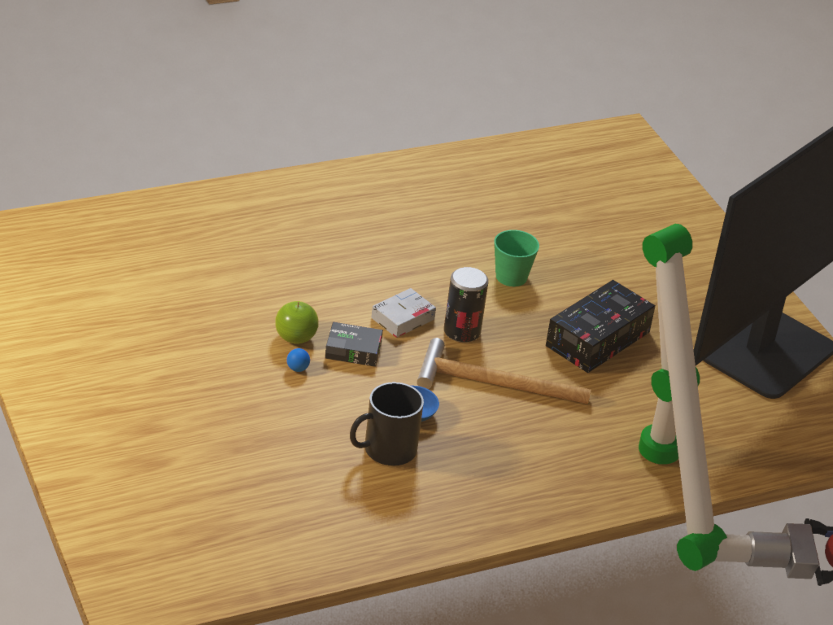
[request] distance from the monitor at 768,268 to the can at 465,304? Tell me briefly.
[reply] Looks like 0.52m.
[request] Estimate depth: the can at 465,304. Tell me briefly.
[reply] Around 3.52m.
[request] Can you tell if the box at 403,312 is closer to the camera than the point at 447,35? Reply YES or NO.
[reply] YES
[request] how far away is the monitor at 768,268 from the camera in this shot
Tell me briefly.
[reply] Close to 3.42m.
[request] I'd like to know the distance between the box at 403,312 and the point at 406,398. Tell me briefly.
[reply] Roughly 0.29m in a straight line.
